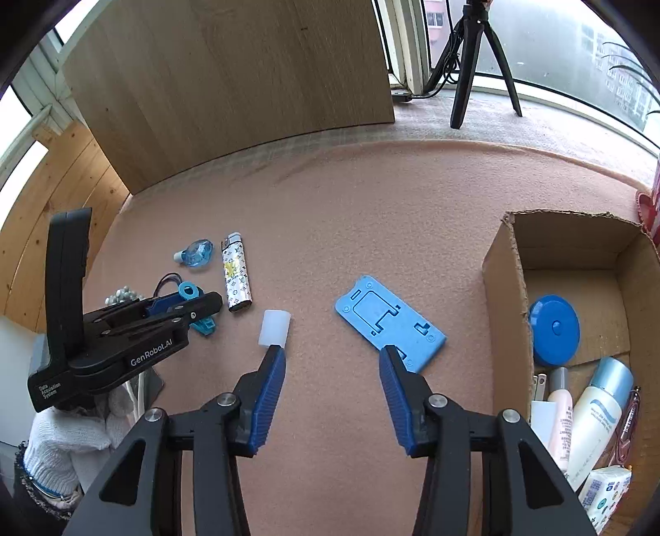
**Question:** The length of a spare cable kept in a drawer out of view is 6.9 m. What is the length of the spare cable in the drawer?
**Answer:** The spare cable is 6.9 m long.

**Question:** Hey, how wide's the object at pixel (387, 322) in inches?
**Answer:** Around 1.4 inches across.

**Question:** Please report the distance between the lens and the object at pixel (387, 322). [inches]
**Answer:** That's 6.4 inches.

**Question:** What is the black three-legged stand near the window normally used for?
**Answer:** Holding a camera or similar device steady

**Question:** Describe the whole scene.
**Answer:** Black gripper jaws with blue pads reach over a pinkish-brown surface where a few small items lie spread out, with an open box of bottles and other items on the right. On the left, a gloved hand is next to another black device. Windows and a tripod are in the background.

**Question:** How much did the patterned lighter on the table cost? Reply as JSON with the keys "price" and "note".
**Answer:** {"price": null, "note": "The price can't be told from the photo."}

